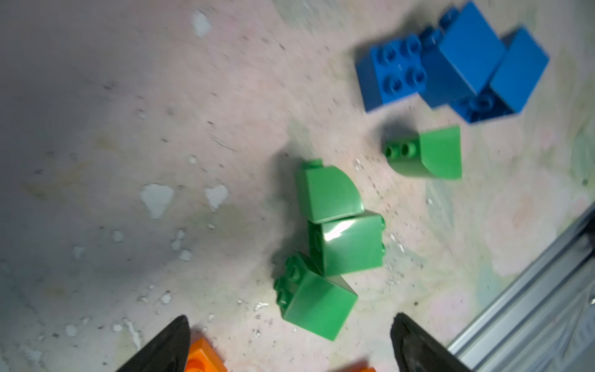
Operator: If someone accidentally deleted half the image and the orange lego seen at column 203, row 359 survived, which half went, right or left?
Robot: Right
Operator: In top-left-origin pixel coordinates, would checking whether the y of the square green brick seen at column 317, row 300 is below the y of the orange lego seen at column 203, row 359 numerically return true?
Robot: Yes
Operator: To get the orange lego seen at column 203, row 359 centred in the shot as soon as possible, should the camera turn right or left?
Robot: Left
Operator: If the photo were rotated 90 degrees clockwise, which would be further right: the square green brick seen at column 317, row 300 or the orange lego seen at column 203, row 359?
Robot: The square green brick
